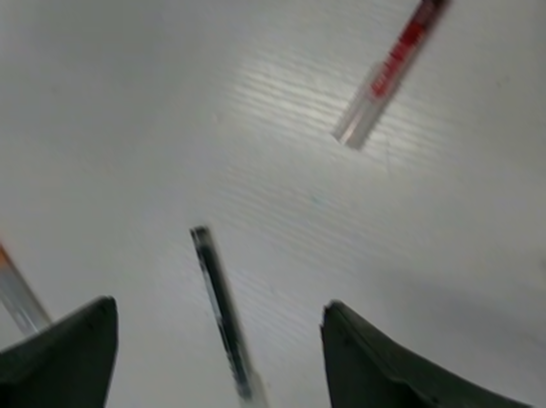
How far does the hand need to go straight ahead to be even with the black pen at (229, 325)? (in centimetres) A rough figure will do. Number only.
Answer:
8
